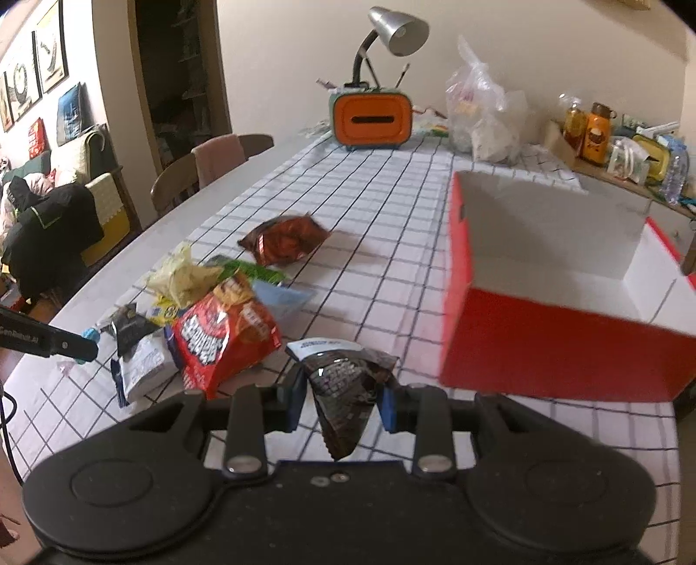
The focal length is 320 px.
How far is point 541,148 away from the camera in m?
0.823

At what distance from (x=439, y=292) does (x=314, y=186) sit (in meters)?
0.336

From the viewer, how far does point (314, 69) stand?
3.226ft

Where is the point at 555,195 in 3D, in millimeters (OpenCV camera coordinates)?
(250, -118, 306)

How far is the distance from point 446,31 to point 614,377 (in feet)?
3.630

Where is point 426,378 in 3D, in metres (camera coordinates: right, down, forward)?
(0.071, 0.069, 0.260)

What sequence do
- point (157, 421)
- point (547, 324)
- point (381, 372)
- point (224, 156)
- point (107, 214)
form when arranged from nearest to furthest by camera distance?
point (157, 421)
point (381, 372)
point (547, 324)
point (224, 156)
point (107, 214)

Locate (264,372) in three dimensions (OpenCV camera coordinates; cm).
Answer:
(-6.7, 6.6, 27.2)

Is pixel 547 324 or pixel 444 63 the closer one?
pixel 547 324

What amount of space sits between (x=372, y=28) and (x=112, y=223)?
1.731 metres

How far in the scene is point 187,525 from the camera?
3.7cm

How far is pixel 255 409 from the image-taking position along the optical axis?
79 millimetres

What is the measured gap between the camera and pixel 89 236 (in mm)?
1388

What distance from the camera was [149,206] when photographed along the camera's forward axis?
1.957 m

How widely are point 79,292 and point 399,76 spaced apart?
1120 mm

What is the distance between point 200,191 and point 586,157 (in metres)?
1.025

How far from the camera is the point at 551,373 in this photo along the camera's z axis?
207mm

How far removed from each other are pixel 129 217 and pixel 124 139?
542 mm

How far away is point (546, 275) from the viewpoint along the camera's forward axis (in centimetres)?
34.8

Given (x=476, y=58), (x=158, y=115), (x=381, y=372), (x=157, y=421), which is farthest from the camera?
(x=158, y=115)

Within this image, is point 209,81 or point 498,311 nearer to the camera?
point 498,311

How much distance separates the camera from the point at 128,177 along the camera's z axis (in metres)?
1.714
